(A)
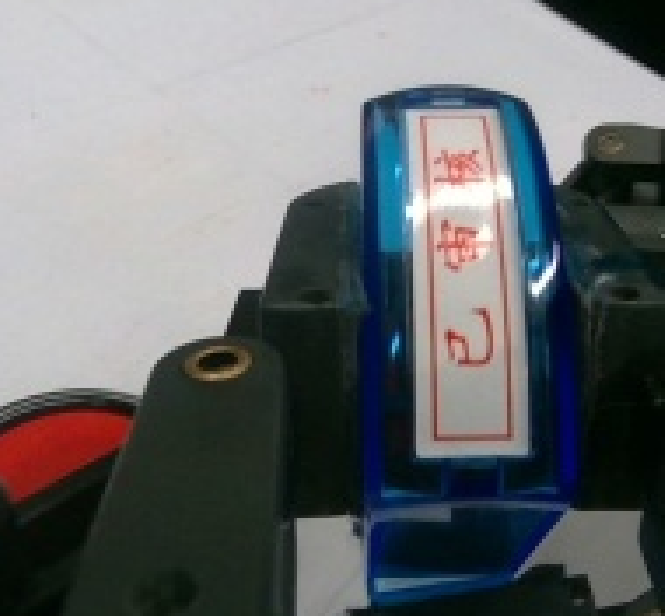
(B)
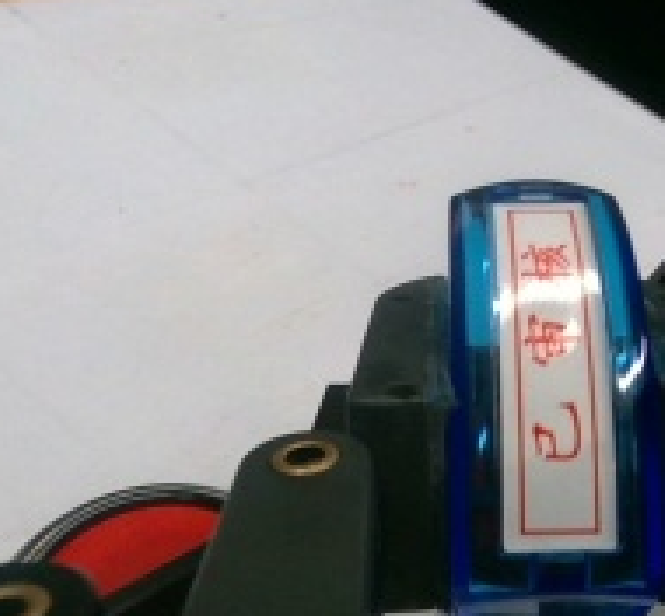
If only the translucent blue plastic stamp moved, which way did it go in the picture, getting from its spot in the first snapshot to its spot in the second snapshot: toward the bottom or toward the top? toward the bottom
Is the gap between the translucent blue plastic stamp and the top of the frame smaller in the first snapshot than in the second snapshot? yes
